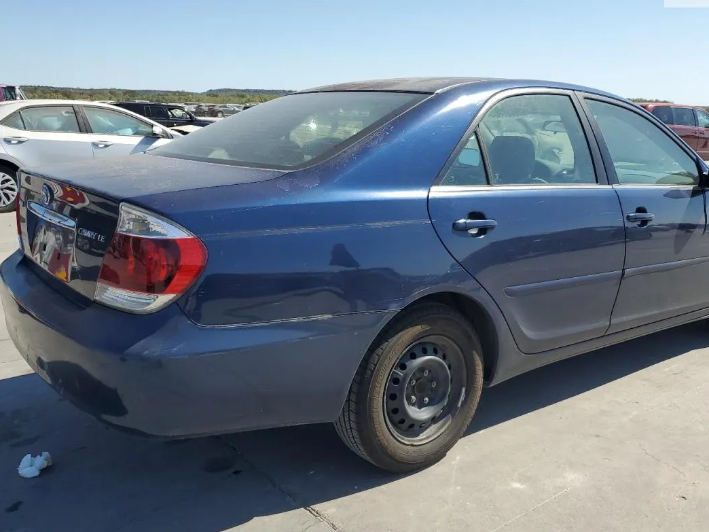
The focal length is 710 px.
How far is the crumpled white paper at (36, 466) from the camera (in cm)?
295.3
